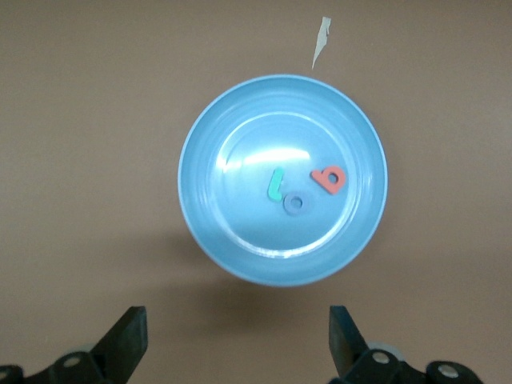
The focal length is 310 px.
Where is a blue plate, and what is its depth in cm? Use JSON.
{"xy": [283, 172], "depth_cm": 30.5}
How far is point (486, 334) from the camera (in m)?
0.33
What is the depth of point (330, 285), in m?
0.32
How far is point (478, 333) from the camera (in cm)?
32.8
